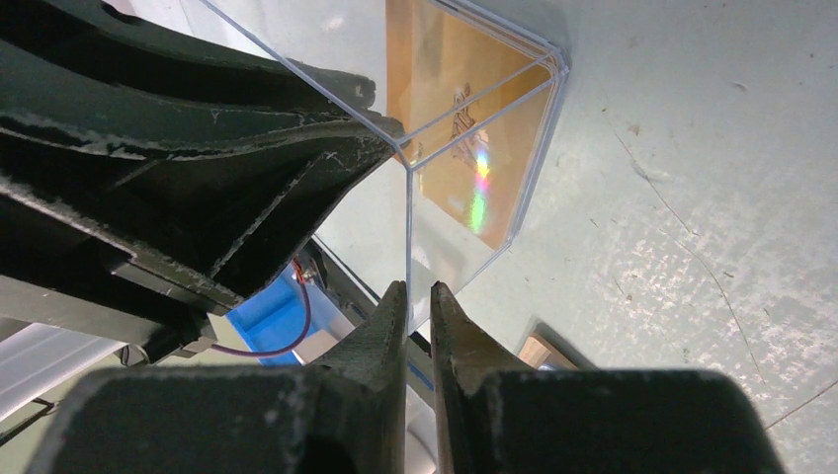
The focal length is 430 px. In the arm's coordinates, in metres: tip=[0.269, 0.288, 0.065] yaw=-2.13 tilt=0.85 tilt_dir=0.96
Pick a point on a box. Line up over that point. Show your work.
Box: pixel (466, 76)
Spot straight below the gripper: (517, 217)
Gap right in the image ~ -0.025 m
Gap up in the image ~ 0.054 m
Image right, in the arm's axes = (cos(yaw), sin(yaw)) = (cos(-2.13), sin(-2.13)) = (-0.531, -0.848)
Image up, in the arm's axes = (-sin(yaw), cos(yaw)) = (0.848, -0.531)
Move = gap right * image right + gap up * image up = -0.025 * (-0.531, -0.848) + 0.054 * (0.848, -0.531) = (0.059, -0.007) m
New position = tip + move = (0.269, 0.288) + (0.059, -0.007) = (0.328, 0.281) m
Distance to move = sqrt(0.059**2 + (-0.007)**2) = 0.059 m
Lined up already (within 0.02 m)? 0.059 >= 0.02, so no
